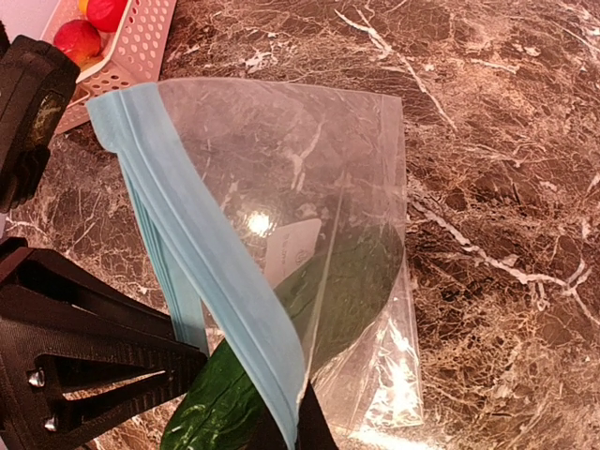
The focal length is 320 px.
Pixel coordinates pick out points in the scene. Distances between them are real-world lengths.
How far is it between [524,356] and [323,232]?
17.9cm

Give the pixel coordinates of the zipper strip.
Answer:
[187,225]

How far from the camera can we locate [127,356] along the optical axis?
0.10 m

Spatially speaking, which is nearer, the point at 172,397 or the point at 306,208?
the point at 172,397

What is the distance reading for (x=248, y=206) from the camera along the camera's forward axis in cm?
25.4

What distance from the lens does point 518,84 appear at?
206 millimetres

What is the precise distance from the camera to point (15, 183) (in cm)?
8.0

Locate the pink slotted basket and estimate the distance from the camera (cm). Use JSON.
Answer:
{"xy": [141, 37], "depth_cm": 28.3}

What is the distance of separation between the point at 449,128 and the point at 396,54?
0.272 feet

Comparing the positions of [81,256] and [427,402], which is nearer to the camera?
[427,402]

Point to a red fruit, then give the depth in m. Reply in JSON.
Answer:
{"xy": [76, 39], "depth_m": 0.318}

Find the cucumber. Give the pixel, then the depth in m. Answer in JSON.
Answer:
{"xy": [220, 408], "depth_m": 0.089}

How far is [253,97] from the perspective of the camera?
27.3 centimetres

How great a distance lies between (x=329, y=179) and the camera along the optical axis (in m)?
0.24

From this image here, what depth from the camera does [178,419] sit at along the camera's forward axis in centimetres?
9.0

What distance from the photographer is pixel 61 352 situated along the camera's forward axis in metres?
0.08

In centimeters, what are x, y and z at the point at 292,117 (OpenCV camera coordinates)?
(0.1, -9.0, 25.8)

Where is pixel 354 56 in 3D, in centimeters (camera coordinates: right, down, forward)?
(5.6, -14.9, 25.3)

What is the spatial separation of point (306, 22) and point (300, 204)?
0.618 ft

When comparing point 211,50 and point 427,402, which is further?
point 211,50

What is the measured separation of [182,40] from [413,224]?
1.058 feet
